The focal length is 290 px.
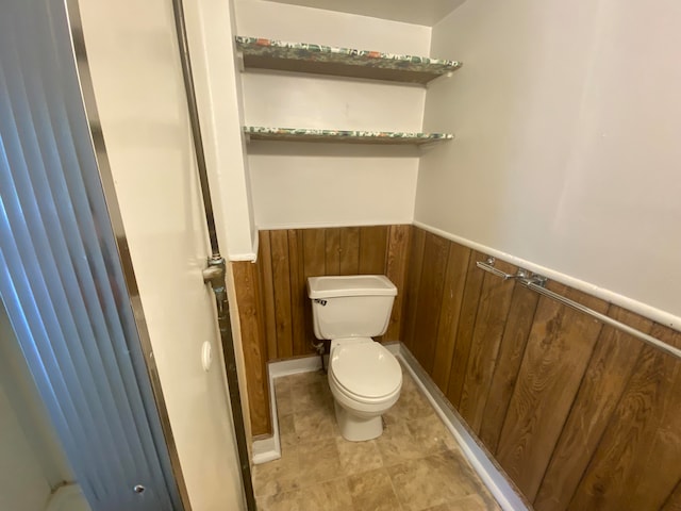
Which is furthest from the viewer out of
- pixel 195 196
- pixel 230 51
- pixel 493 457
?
pixel 493 457

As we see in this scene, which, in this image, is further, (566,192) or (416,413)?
(416,413)

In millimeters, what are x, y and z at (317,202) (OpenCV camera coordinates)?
(-137, -315, 1707)

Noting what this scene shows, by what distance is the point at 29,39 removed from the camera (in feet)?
0.75

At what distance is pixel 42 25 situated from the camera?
23 centimetres

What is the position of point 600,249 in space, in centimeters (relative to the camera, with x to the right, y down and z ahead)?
(77, -2, 85)

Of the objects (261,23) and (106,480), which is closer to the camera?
(106,480)

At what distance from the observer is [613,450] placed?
84cm

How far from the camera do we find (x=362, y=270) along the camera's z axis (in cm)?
187

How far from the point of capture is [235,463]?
104cm

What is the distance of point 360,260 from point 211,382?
124 centimetres

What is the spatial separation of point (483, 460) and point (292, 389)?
113 centimetres

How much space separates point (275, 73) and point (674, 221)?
1.61 meters

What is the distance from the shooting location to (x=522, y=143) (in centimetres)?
107

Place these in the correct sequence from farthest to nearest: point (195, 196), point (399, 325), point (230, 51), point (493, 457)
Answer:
point (399, 325) → point (493, 457) → point (230, 51) → point (195, 196)

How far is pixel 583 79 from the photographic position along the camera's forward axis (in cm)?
87

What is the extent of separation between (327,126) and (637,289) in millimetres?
1441

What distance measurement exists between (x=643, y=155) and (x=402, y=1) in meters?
1.20

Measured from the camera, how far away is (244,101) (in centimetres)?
141

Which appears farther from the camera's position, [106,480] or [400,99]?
[400,99]

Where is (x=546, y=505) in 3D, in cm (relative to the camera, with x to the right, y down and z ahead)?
(77, 93, 106)

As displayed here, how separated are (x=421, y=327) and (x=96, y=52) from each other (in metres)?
1.83

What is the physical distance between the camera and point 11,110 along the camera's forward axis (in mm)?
228
